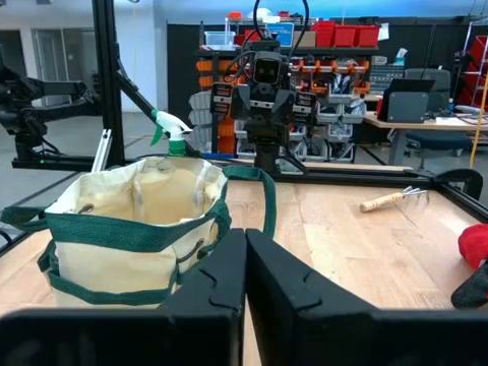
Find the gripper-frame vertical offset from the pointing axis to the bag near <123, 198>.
Move the gripper 87 mm down.

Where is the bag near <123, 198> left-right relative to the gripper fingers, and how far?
I'd say 109 mm to the left.

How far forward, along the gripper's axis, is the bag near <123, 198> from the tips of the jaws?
Approximately 241 mm.

